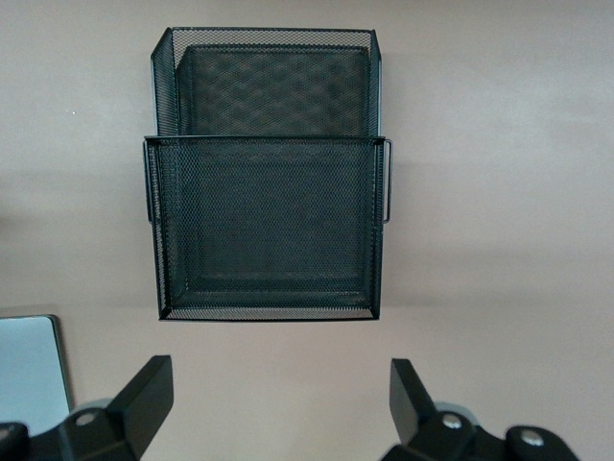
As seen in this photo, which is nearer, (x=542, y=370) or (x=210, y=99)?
(x=210, y=99)

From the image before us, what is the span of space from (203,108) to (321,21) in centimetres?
20.0

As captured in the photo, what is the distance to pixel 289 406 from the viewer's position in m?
0.60

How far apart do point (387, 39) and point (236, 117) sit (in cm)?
23.4

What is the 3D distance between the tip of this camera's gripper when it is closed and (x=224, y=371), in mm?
468

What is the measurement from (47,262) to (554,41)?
0.80m

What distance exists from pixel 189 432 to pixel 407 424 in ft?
1.95

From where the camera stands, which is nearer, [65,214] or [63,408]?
[65,214]

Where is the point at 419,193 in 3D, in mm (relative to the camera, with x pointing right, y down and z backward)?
(161, -56, -543)

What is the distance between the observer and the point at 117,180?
533 millimetres

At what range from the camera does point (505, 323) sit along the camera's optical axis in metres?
0.58

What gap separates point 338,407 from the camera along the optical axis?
0.60 m

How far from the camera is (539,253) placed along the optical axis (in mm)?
561

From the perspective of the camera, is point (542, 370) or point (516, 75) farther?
point (542, 370)

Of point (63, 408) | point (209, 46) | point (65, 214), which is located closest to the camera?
point (209, 46)

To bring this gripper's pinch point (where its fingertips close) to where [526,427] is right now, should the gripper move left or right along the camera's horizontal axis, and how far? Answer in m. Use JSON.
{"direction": "right", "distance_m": 0.071}

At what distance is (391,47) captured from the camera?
509 millimetres

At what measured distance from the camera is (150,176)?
0.39 meters

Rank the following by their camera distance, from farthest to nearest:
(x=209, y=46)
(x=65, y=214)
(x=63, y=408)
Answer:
(x=63, y=408), (x=65, y=214), (x=209, y=46)

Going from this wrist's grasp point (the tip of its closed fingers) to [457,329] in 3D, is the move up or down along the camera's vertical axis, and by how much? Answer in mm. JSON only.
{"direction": "down", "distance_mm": 94}

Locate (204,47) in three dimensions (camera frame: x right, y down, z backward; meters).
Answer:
(-0.142, -0.249, -0.499)

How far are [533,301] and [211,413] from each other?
54.2 cm

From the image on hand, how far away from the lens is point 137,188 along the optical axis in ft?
1.76

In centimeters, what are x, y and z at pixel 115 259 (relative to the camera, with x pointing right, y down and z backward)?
(-29.0, 4.2, -55.2)

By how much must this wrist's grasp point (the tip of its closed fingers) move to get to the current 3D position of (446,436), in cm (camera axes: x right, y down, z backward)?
(4.8, -0.5, 6.5)

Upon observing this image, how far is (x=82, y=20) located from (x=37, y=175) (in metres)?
0.22

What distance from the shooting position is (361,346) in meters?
0.58
